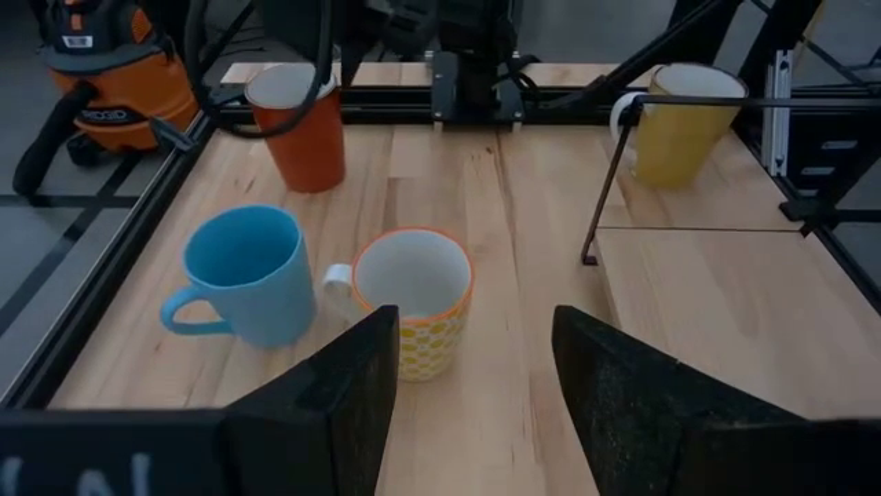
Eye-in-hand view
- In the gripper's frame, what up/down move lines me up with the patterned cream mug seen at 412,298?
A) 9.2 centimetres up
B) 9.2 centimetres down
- B)
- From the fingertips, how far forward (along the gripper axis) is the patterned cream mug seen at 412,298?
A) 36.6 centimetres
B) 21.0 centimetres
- B)
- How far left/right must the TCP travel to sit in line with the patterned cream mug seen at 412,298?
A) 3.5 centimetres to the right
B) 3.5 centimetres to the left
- B)
